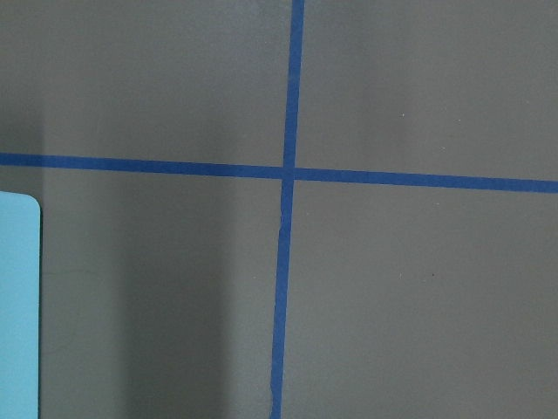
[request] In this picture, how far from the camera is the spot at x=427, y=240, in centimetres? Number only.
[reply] 34.7
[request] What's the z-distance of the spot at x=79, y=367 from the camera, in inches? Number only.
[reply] 13.7
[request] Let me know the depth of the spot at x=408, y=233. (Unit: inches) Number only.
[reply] 13.6
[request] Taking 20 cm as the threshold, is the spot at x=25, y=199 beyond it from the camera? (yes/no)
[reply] yes
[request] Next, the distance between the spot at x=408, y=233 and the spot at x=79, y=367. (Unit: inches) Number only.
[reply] 12.1
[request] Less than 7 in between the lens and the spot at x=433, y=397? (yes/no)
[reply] no
